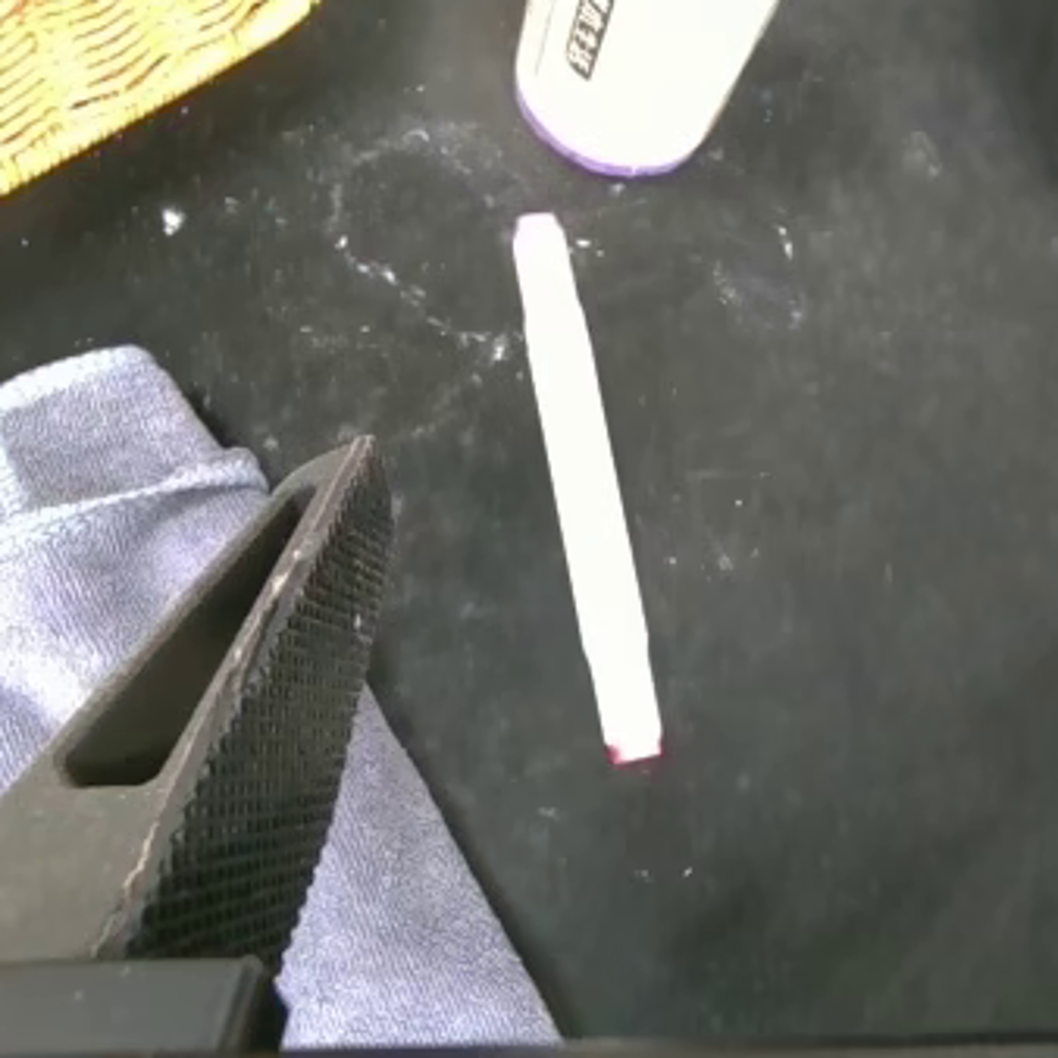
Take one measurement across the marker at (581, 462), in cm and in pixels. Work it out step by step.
Actual span ≈ 15.7 cm
Edges: (535, 213), (637, 758)
Span in the image = sqrt((637 - 535)^2 + (758 - 213)^2) = 554 px
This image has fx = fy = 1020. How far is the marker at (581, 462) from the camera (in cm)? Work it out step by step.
Distance = focal length * actual span / span in the image = 1020 * 15.7 / 554 = 28.9 cm
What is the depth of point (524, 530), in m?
0.27
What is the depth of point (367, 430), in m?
0.27
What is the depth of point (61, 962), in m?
0.06
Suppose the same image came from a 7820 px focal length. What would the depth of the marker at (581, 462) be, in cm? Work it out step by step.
Distance = focal length * actual span / span in the image = 7820 * 15.7 / 554 = 221.6 cm
